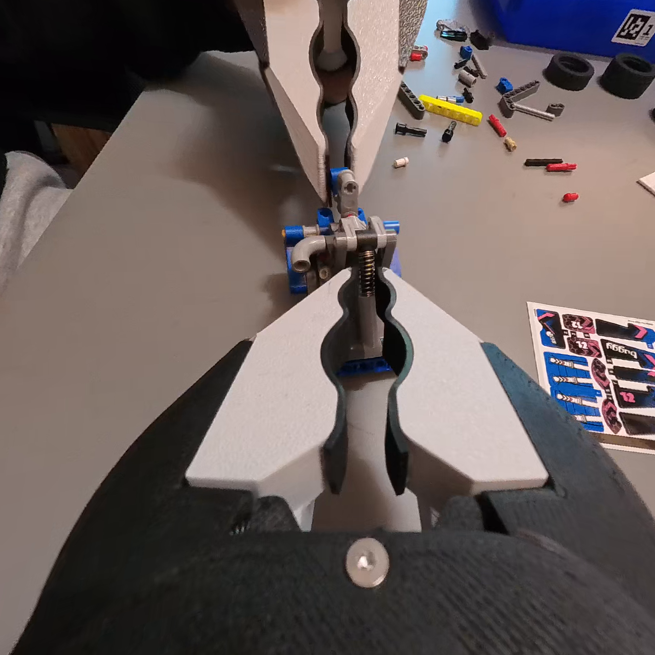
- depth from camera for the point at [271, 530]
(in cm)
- Roughly 5.9 cm.
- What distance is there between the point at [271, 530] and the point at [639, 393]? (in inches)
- About 8.4 in apart.
